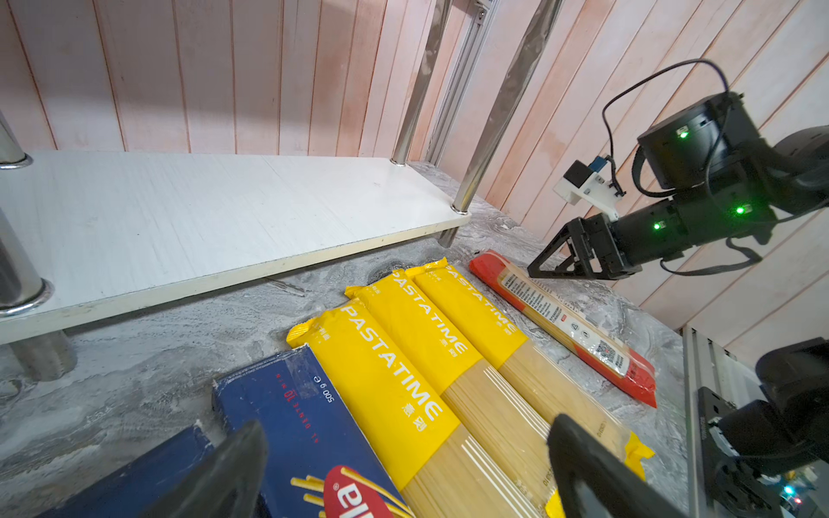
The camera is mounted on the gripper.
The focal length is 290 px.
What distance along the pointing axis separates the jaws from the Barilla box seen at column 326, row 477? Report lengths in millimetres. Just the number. 37
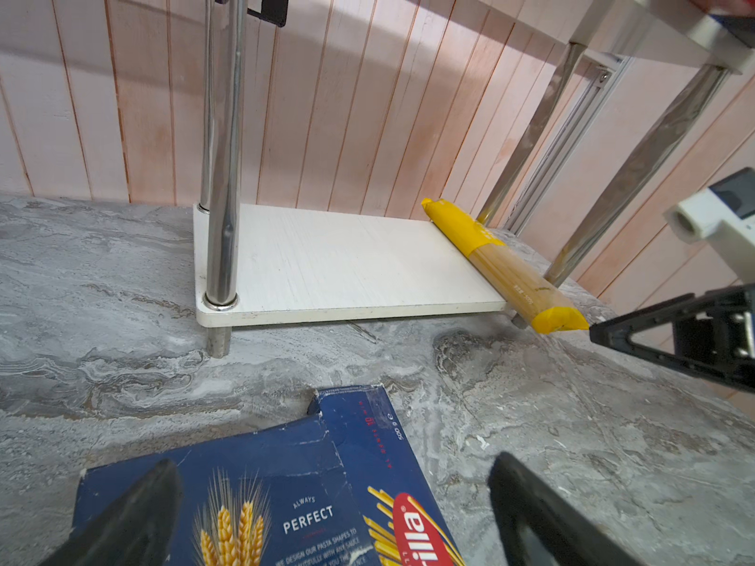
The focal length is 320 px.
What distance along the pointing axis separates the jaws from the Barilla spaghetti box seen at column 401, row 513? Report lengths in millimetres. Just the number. 62
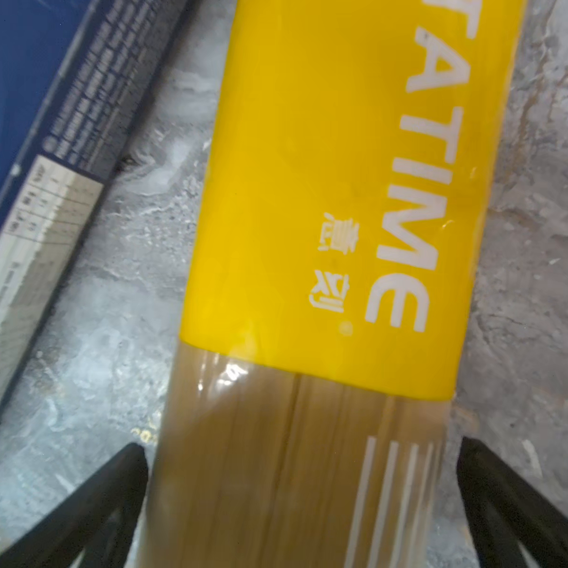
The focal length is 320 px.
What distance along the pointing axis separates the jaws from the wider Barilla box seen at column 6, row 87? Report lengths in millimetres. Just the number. 21
